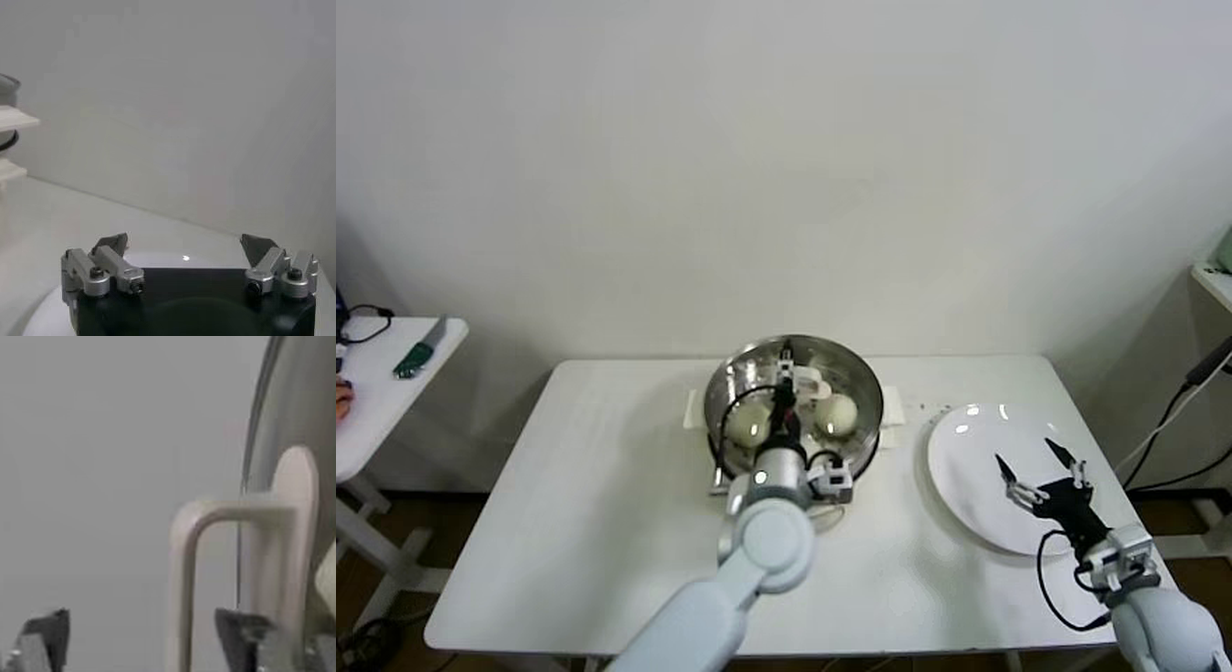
The straight-line distance between the surface at [218, 467] and the surface at [144, 612] is 0.145 m.
From the lens, the surface at [144, 612] is about 0.506 m away.
The distance from the camera to the surface at [36, 422] is 0.482 m.
From where the picture was taken, the surface at [271, 467] is about 0.321 m away.
